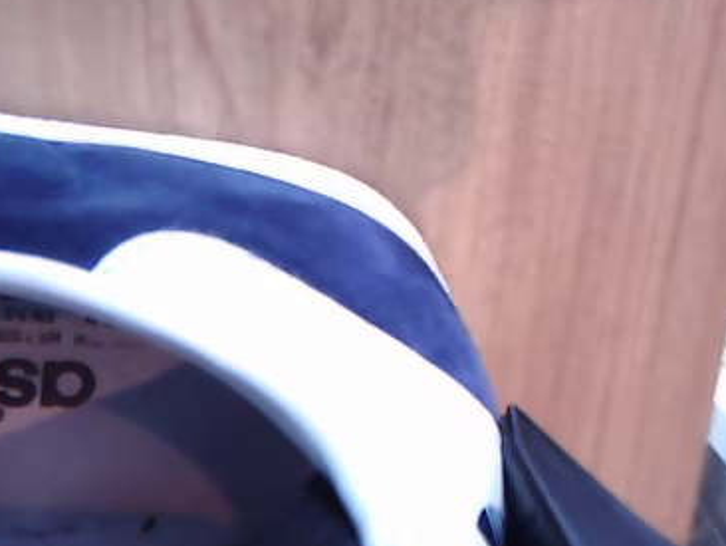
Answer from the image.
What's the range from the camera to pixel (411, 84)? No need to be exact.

17 centimeters

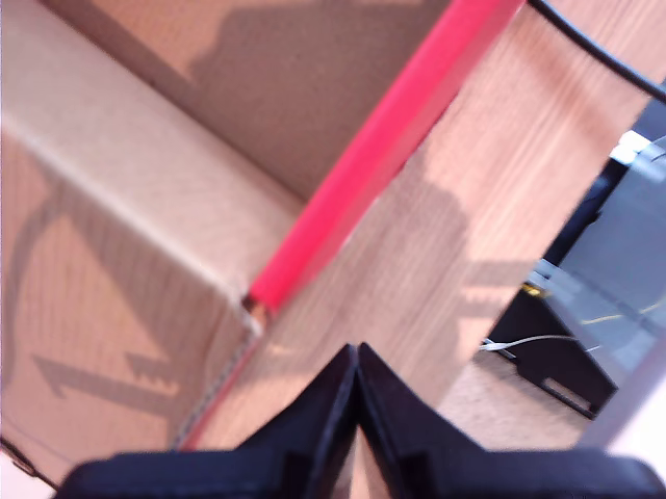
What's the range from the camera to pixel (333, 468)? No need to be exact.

9 centimeters

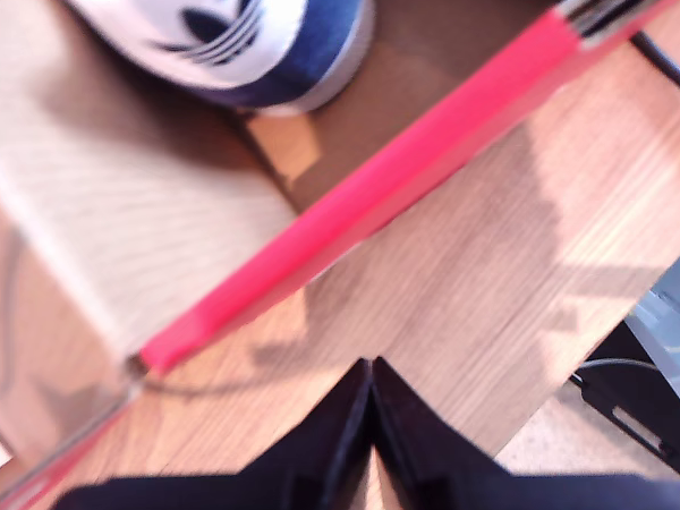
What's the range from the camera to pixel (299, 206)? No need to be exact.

19 centimeters

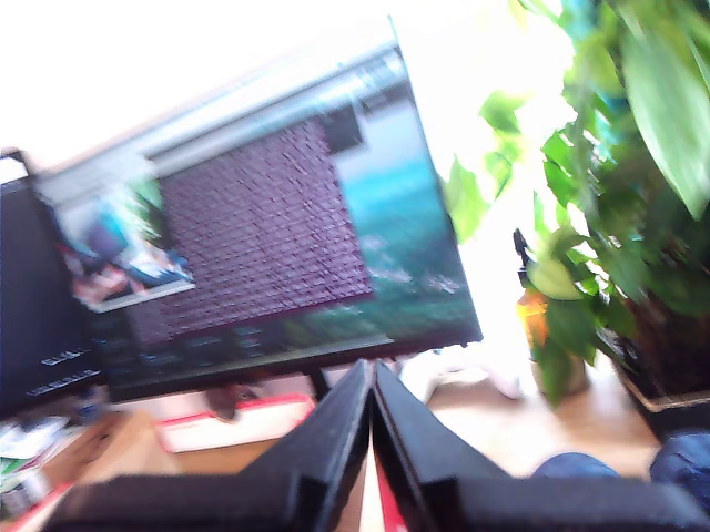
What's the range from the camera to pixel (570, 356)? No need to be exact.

55 centimeters

